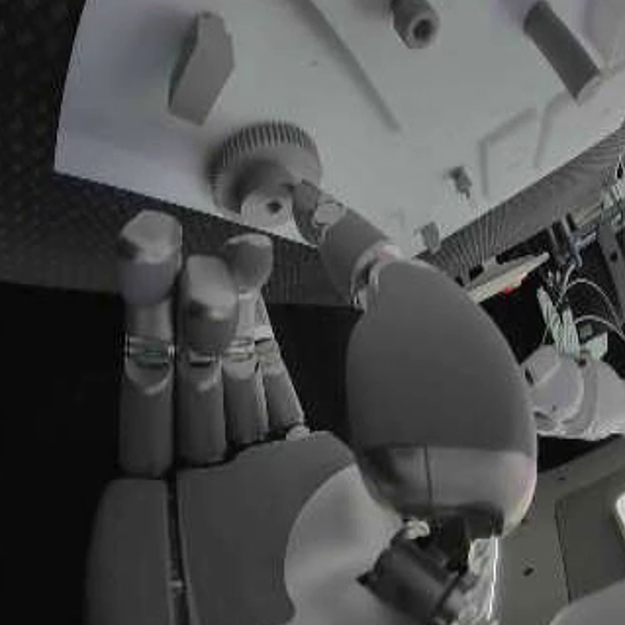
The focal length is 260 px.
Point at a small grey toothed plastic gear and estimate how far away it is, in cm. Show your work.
Pixel: (253, 175)
Edges: (229, 215), (298, 127)
Span in the image = √((298 - 229)² + (215 - 127)²) = 112 px
True span ≈ 5.3 cm
Depth = focal length · true span / span in the image = 260 · 5.3 / 112 = 12.3 cm
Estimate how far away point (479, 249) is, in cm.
47.9
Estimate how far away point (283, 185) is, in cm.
12.5
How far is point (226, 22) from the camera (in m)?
0.071
